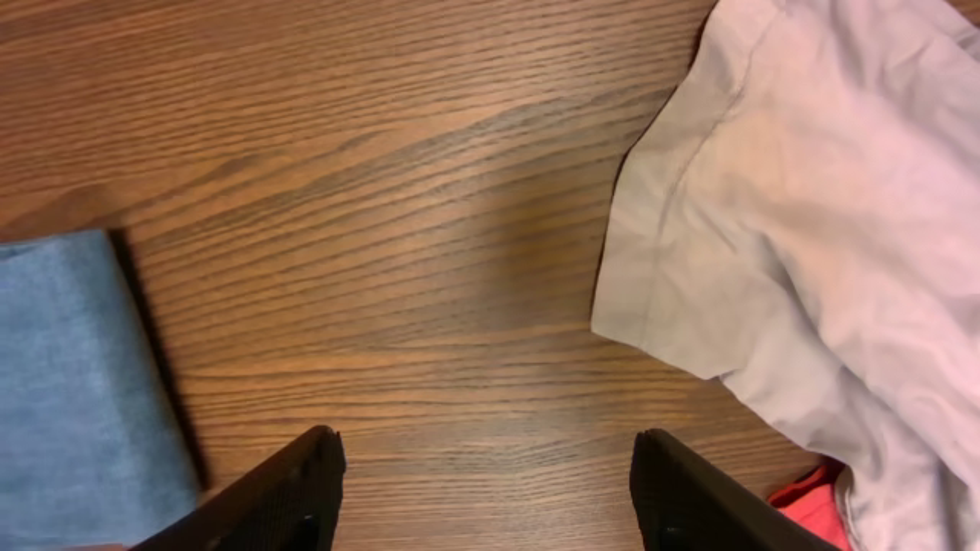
Question: Determine if the end effector, advanced 200 millimetres along its pointing direction, would still be short of the red cloth seen at (804, 498). Reply YES or NO.
Answer: NO.

Question: What is the current distance between the fingertips and the beige garment seen at (827, 184)? Reply in plain English.
Answer: That's about 229 millimetres.

Question: State the lateral offset of the red cloth seen at (804, 498) with respect to the gripper tips. Reply in plain English.
Answer: Maybe 180 millimetres to the right.

